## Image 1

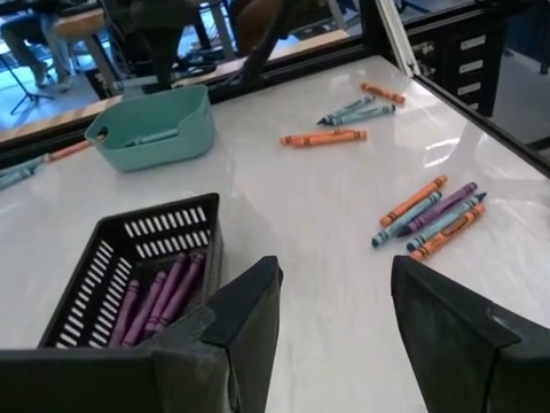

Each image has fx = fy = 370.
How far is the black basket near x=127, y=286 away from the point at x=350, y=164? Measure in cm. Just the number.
25.5
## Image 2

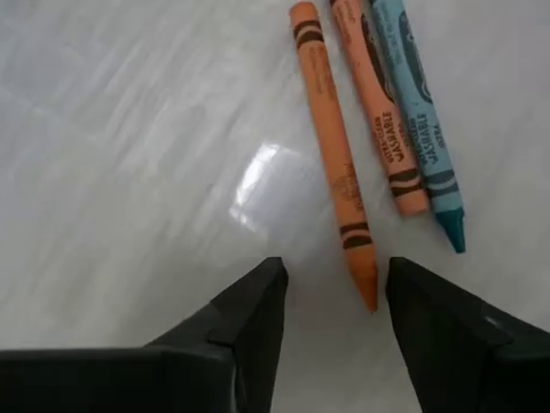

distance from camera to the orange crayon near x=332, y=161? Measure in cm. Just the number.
10.1
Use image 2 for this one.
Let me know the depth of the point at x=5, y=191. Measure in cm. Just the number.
11.5
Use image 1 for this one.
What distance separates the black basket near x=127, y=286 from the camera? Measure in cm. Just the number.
33.8
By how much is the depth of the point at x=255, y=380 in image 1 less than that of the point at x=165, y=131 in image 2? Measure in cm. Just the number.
3.7
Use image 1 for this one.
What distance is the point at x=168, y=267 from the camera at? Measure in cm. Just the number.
35.0
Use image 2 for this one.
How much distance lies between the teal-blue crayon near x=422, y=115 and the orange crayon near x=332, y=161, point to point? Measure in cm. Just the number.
2.7
